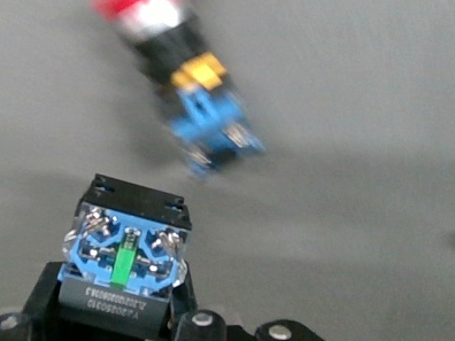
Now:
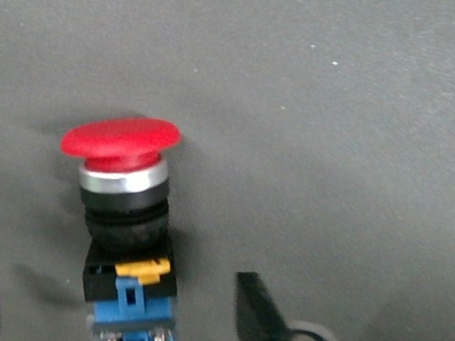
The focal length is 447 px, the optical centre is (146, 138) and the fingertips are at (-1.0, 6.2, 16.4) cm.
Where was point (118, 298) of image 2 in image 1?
[189, 112]
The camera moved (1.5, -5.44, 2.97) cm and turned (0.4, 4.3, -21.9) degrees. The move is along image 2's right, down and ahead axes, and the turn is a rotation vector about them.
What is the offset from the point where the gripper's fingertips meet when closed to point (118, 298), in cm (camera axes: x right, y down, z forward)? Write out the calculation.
Match in image 1: (189, 112)
Lens distortion: small
Without the rotation = (189, 112) rotated by (-0.4, -4.3, 21.9) degrees = (162, 127)
Disparity in y = 127 - 298 = -171 px
Pixels from centre = 127 - 138 = -11 px
Depth = (focal length × move down - pixels from centre × move ahead) / disparity = (447 × (-5.44) - (-11) × 2.97) / (-171) = (-2431.68 - (-32.67)) / (-171) = -2399.01 / (-171) = 14.0 cm
Right of the camera = (x - centre x) × depth / focal length = (118 - 146) × 14.0 / 447 = -0.9 cm
Down from the camera = (y - centre y) × depth / focal length = (298 - 138) × 14.0 / 447 = 5.0 cm
From the fingertips = (right, down, depth) - fingertips = (-0.9, 5.0, 14.0) - (-1.0, 6.2, 16.4) = (0.1, -1.2, -2.4) cm
Between the fingers? maybe
